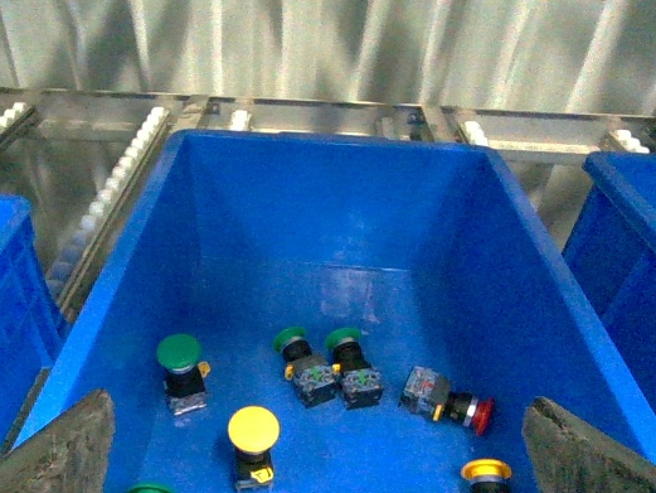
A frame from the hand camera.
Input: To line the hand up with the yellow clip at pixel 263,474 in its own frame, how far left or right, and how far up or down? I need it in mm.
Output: left: 12 / down: 257
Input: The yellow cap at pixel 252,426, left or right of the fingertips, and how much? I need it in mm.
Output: left: 20
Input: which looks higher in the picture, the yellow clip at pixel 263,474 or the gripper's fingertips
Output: the gripper's fingertips
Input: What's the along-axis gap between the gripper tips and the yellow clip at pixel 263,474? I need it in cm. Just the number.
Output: 20.3
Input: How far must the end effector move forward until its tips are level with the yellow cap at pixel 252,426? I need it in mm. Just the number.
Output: 213
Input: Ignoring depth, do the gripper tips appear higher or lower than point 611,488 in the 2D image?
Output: higher
